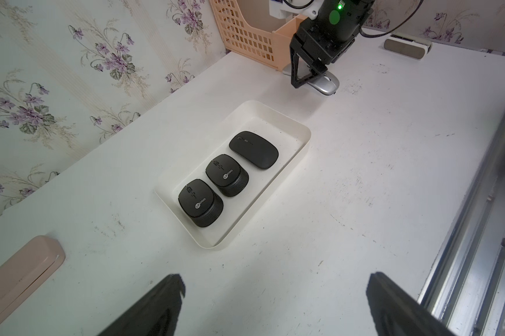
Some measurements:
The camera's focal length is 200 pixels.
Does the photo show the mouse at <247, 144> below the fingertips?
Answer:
no
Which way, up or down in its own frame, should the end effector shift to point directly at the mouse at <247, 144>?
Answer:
down
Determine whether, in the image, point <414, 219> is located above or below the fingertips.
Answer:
above
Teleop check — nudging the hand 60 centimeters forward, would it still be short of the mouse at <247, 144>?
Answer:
no
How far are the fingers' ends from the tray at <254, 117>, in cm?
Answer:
41.2
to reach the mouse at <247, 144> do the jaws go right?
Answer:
no
